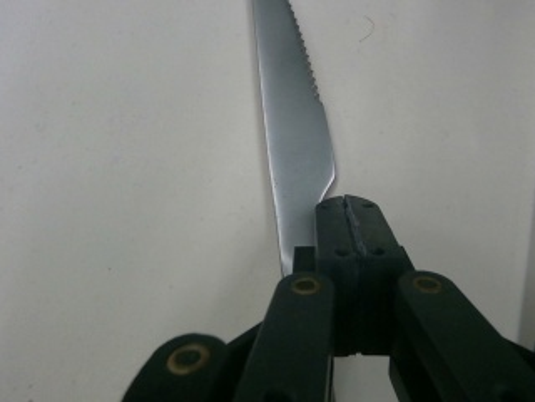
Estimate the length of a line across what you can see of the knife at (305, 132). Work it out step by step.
Actual size: about 2.2 cm
Endpoints: (265, 137), (329, 130)
Apparent size = sqrt((329 - 265)^2 + (137 - 130)^2) = 64 px
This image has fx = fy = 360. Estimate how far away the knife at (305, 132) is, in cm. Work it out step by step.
Distance from the camera = focal length * actual size / apparent size = 360 * 2.2 / 64 = 12.4 cm
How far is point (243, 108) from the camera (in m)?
0.125
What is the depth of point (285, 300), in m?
0.065
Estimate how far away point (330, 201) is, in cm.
9.8
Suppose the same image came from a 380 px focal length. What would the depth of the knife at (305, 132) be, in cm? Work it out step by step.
Distance from the camera = focal length * actual size / apparent size = 380 * 2.2 / 64 = 13.1 cm
